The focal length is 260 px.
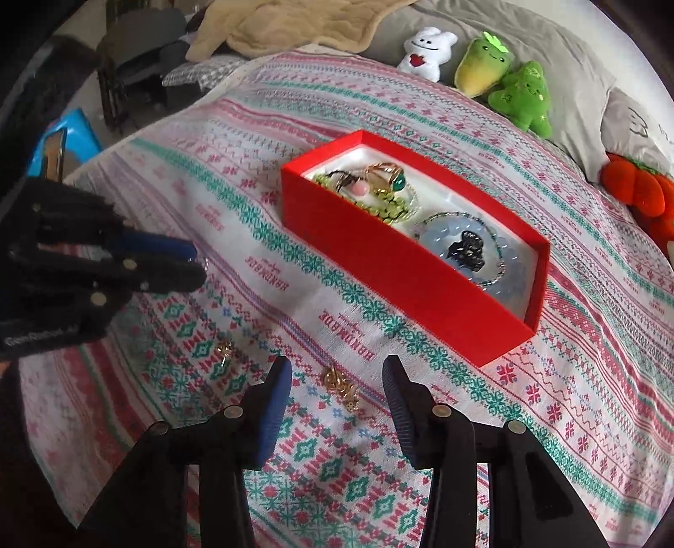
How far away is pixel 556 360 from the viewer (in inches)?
5.74

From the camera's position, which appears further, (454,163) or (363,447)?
(454,163)

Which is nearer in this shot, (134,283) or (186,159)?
(134,283)

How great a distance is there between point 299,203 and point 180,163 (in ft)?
0.536

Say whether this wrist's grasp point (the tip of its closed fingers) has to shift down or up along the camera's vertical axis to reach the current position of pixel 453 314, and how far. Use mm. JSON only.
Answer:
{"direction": "up", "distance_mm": 26}

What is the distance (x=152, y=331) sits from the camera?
13.2cm

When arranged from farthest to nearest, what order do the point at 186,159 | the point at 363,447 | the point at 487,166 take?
the point at 487,166 → the point at 186,159 → the point at 363,447

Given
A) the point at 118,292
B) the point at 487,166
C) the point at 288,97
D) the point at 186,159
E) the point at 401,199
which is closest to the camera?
the point at 118,292

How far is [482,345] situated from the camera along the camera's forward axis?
13.1 centimetres

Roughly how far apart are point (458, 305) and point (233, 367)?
12.7cm

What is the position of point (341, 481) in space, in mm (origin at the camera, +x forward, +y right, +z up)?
(108, 2, -94)

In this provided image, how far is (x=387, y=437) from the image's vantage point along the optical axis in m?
0.123

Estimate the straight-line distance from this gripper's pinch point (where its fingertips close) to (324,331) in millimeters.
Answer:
29

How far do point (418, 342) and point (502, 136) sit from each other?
0.346m

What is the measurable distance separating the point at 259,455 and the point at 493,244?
16.7 centimetres

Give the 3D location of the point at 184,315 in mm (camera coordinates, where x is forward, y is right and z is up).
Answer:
(147, -99, -12)

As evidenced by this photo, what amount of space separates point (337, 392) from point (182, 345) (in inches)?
3.83

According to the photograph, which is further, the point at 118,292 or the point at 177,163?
the point at 177,163

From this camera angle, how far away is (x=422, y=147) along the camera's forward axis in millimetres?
242

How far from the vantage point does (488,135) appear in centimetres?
27.4

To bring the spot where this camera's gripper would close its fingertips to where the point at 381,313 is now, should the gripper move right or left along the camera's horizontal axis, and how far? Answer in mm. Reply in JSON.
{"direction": "right", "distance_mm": 26}

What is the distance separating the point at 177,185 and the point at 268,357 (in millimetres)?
192

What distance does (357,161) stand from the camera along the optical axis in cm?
18.3

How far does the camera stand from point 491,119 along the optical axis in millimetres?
284

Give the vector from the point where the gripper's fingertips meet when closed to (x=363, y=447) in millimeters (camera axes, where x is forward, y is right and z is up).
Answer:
(-9, 12, -44)

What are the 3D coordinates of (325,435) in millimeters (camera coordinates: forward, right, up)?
(123, -7, -74)

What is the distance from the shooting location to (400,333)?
154 mm
